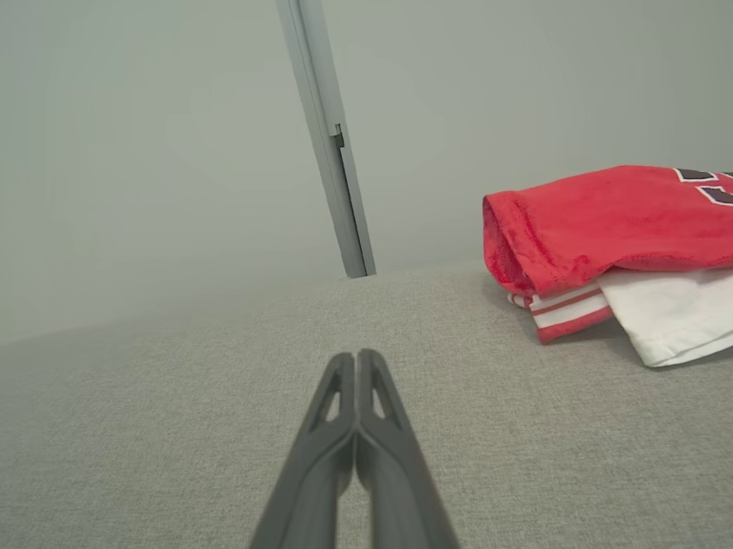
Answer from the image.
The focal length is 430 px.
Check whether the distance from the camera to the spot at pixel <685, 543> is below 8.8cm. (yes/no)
no
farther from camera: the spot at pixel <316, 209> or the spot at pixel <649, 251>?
The spot at pixel <316, 209> sits farther back.
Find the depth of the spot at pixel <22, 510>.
The spot at pixel <22, 510> sits about 23.4cm away.
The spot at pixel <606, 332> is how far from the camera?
The depth is 28.7cm.
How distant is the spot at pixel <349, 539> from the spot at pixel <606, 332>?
Straight line: 21.3cm.
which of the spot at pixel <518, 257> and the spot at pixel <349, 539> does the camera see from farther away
Farther: the spot at pixel <518, 257>
